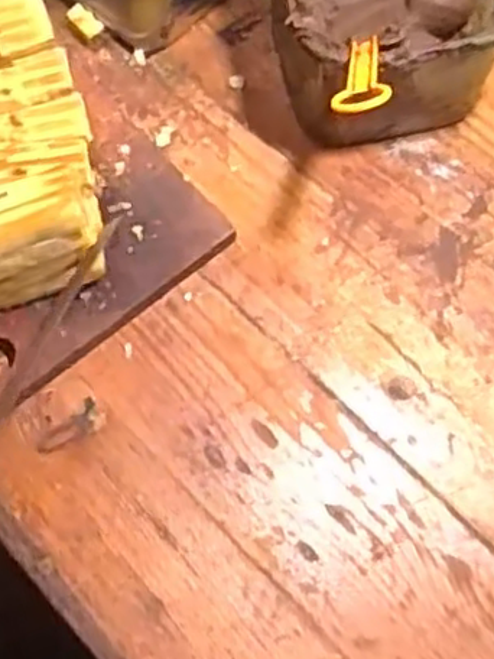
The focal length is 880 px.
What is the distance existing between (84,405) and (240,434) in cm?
9.4

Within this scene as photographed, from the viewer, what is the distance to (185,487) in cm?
50.5

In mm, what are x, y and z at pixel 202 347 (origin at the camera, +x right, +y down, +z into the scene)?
(-27, 10, 535)

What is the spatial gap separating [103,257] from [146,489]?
133 millimetres

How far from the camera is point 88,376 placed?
1.731 feet

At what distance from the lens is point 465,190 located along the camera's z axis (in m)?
0.58

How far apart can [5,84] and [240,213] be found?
0.17m

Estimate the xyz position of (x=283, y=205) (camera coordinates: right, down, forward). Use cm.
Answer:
(2.4, -8.2, 57.2)

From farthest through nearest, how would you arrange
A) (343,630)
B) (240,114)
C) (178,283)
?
(240,114) > (178,283) > (343,630)

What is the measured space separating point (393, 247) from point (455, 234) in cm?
4.2

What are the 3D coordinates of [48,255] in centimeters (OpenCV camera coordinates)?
(-10.9, -4.1, 47.7)

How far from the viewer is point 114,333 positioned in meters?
0.54

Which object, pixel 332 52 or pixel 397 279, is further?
pixel 397 279

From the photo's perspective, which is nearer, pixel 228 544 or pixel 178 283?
pixel 228 544

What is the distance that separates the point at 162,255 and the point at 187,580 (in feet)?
0.61

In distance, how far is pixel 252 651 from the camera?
477 mm

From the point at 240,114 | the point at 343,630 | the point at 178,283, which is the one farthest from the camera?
the point at 240,114

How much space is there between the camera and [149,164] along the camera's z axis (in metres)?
0.56

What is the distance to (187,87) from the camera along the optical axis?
2.001 feet

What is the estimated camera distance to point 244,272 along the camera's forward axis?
0.56 meters

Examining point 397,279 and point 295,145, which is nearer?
point 397,279

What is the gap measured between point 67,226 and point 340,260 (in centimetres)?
18.2

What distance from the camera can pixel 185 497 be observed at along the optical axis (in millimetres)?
502
